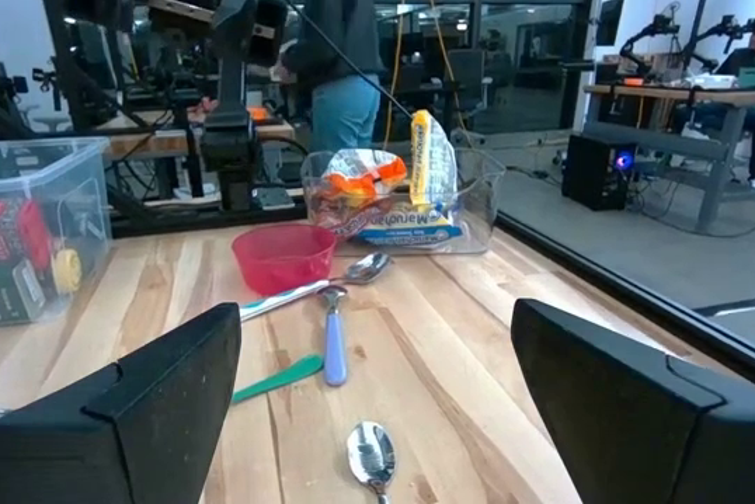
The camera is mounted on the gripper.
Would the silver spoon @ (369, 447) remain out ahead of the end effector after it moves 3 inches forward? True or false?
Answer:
True.
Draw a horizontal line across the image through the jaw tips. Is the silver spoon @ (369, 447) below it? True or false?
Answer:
True.
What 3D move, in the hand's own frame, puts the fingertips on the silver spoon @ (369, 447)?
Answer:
Right 4 millimetres; down 159 millimetres; forward 127 millimetres.
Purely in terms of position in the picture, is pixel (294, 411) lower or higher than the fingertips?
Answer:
Lower.
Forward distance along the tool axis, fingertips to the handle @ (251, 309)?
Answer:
Approx. 308 millimetres.
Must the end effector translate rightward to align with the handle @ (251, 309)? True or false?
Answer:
False.
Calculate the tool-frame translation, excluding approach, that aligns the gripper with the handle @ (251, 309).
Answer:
Left 104 millimetres; down 159 millimetres.
